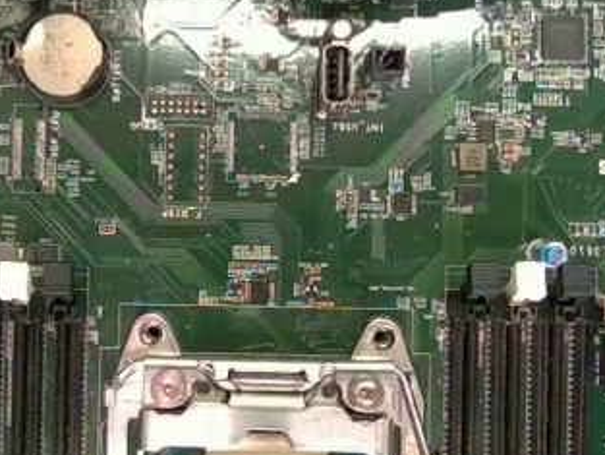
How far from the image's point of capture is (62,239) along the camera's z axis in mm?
182

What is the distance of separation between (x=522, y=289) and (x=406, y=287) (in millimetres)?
28

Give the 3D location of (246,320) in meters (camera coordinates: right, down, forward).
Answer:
(-0.014, 0.022, 0.185)

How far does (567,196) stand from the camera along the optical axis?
195mm

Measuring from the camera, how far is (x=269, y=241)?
187 millimetres

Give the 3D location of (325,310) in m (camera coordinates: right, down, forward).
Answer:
(0.005, 0.020, 0.187)

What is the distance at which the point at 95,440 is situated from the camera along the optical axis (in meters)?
0.178

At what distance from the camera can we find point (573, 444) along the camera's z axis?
0.610 feet

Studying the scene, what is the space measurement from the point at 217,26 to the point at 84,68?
3.4 centimetres

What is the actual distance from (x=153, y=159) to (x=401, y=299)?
0.069 metres

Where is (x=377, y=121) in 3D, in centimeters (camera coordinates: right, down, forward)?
(1.8, -2.6, 19.1)

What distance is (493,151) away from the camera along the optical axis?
194 mm

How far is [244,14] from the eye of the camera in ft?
0.621

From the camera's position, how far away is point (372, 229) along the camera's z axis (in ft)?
0.621

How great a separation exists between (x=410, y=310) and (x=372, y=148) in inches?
1.59

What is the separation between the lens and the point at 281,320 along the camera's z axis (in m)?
0.186

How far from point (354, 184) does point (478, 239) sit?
1.29 inches

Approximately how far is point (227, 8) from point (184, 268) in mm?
64
